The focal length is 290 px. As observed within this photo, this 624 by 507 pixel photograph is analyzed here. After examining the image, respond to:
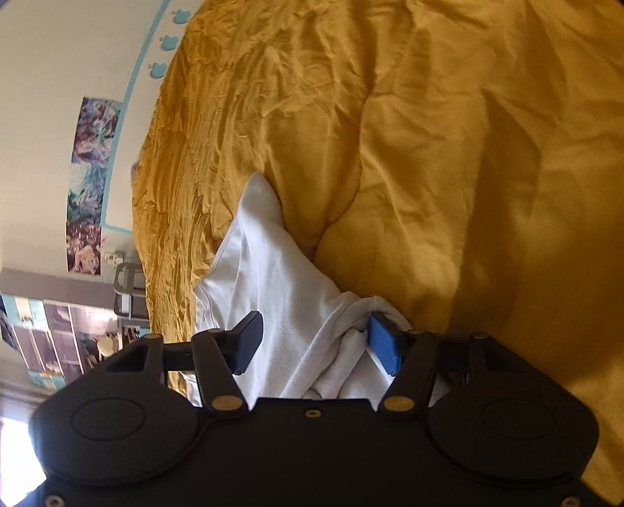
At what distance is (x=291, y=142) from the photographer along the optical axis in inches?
9.91

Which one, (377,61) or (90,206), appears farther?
(90,206)

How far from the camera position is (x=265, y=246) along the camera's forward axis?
200 millimetres

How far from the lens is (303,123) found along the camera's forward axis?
24.0cm

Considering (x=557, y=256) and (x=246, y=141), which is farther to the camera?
(x=246, y=141)

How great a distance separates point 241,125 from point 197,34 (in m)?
1.13

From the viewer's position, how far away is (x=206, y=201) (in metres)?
0.51

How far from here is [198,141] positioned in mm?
867

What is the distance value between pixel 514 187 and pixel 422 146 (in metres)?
0.06

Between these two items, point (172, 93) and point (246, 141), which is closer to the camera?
point (246, 141)

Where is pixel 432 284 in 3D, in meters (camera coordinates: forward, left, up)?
(0.111, -0.048, -0.014)

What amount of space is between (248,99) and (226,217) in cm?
17.2

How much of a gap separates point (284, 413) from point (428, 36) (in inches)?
7.34

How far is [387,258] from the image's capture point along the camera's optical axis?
5.85 inches

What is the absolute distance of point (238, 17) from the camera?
825 millimetres

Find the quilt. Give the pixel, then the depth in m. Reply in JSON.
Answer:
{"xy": [429, 156], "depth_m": 0.122}

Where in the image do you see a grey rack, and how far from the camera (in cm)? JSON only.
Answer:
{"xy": [124, 288], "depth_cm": 145.0}

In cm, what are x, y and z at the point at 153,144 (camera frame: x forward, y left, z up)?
(115.8, 75.6, 50.2)

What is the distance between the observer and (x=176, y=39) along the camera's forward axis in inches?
44.09
